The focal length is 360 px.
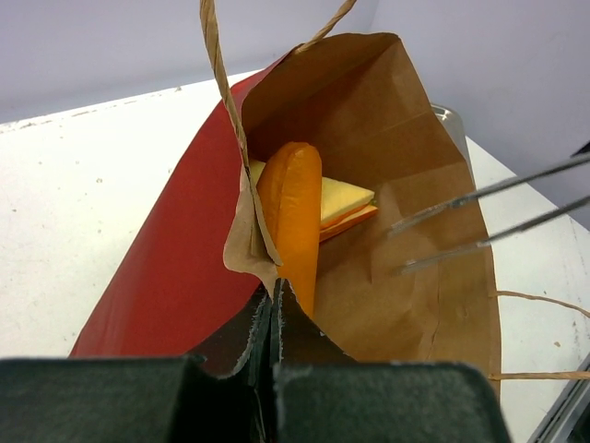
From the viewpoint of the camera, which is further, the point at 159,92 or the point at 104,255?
the point at 159,92

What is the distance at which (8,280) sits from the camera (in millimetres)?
370

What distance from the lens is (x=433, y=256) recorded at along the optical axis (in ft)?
1.08

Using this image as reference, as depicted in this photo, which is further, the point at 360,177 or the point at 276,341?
the point at 360,177

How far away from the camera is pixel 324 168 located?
343 mm

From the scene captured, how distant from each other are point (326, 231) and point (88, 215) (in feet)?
0.98

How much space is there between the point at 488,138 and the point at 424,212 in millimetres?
507

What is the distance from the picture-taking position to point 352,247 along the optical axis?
36.7 centimetres

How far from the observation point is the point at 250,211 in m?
0.14

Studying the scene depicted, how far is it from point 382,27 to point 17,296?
0.85m

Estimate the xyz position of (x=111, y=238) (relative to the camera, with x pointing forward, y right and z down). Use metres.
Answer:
(0.422, -0.224, 0.017)

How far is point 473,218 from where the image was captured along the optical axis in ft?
1.00

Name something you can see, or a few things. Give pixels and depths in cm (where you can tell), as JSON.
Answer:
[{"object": "long orange loaf", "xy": [290, 207], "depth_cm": 26.7}, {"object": "tan loop handle", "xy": [221, 83]}]

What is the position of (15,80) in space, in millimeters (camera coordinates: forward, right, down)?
(500, -402, -202)

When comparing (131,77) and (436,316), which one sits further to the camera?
(131,77)

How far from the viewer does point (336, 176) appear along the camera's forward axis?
1.136 ft

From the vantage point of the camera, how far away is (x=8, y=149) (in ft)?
1.55

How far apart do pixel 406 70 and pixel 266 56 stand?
0.54 metres
